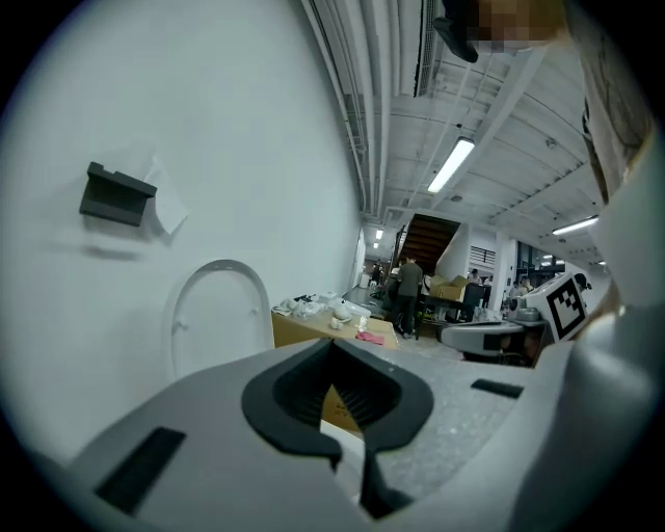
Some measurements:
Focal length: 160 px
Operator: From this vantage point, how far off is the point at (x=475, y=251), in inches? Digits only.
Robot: 134.7
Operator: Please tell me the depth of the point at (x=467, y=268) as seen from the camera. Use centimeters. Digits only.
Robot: 296.7
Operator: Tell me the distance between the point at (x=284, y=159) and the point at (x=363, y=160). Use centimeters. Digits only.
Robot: 172.6
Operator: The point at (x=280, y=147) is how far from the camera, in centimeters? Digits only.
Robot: 70.7
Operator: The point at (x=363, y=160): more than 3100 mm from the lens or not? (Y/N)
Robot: N
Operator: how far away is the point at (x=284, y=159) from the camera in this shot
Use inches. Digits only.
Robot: 30.3
